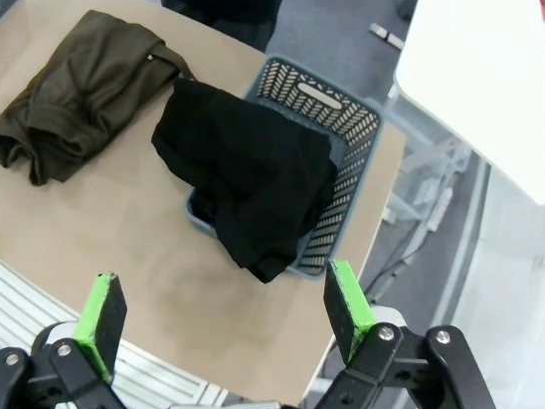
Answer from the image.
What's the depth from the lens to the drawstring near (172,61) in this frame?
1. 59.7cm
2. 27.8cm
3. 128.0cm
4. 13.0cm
1.
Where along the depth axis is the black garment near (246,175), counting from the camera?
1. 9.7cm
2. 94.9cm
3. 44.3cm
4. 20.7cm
3.
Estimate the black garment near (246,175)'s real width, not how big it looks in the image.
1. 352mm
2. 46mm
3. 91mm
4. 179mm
4.
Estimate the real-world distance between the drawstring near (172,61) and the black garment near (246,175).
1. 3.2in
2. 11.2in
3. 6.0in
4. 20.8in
2.
